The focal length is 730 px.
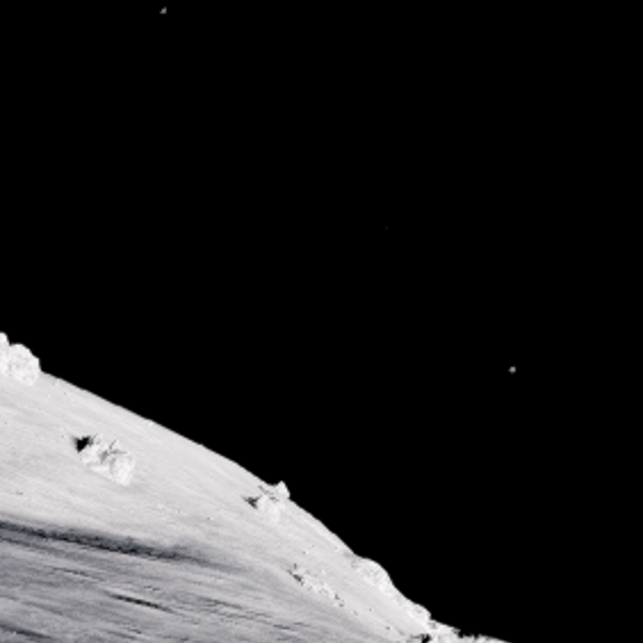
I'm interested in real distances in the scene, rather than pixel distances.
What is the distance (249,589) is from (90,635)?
21772 millimetres

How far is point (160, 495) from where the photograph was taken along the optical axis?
67530 millimetres

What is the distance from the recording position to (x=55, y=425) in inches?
2807

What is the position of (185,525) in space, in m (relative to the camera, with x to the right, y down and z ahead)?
(-11.64, 17.97, 60.28)

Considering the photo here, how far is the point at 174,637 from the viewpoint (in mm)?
11886

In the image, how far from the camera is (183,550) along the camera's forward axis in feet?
156

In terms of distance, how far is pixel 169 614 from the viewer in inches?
572

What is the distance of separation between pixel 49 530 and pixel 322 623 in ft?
63.3

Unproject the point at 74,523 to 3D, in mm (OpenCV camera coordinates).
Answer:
(-15669, 13159, 44724)

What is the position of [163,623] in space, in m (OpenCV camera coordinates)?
(-3.00, 5.79, 12.95)

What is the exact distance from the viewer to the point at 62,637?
882 cm

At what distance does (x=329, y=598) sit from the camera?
59631 mm

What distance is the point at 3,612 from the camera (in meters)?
9.15

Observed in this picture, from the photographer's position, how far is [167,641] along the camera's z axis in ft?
36.7
